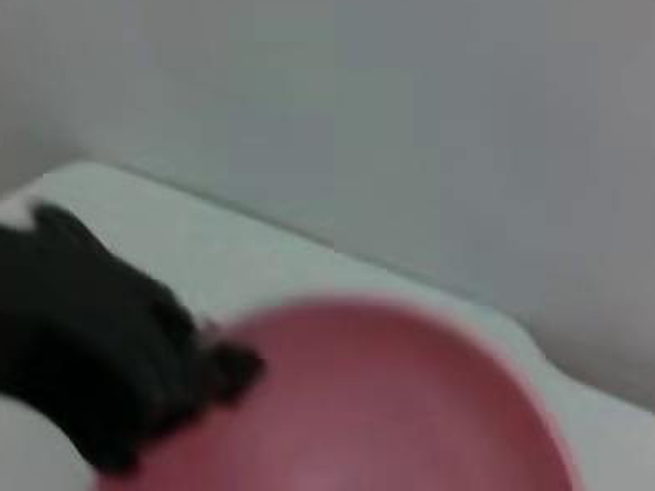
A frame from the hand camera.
Query: I'd like the distance from the camera to the surface at 318,101. A rough figure will do.
Result: Around 53 centimeters.
Query: I'd like the distance from the camera to the surface at 460,47. A rough figure will do.
Result: Around 45 centimeters.
Query: I'd like the distance from the camera to the surface at 328,48. A rough figure will do.
Result: Around 51 centimeters.
Query: I'd like the distance from the camera to the surface at 210,187. A rough figure will do.
Result: Around 65 centimeters.
Query: I'd like the distance from the camera to the surface at 502,30. A rough figure will do.
Result: Around 43 centimeters.
Query: I'd like the distance from the camera to the surface at 260,288. A rough figure will do.
Result: Around 58 centimeters.
Query: Depth to the surface at 225,248, please. A rough figure will do.
Result: Around 62 centimeters.
Query: What distance is there between the surface at 328,48 and the surface at 502,30? A rough figure will do.
Result: Around 11 centimeters.
